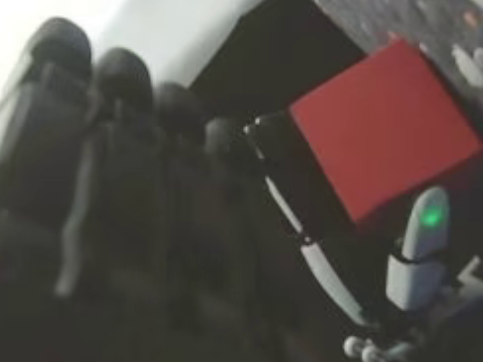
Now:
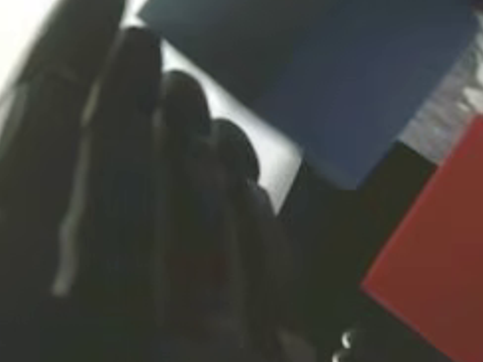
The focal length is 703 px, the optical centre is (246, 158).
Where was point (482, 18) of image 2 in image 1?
out of view
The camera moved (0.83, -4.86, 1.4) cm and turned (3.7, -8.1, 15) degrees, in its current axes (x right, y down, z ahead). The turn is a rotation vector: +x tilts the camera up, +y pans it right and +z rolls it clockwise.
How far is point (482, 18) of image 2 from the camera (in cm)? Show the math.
Same point in image 1: out of view, so can't triangulate
Depth ~ 10.9 cm
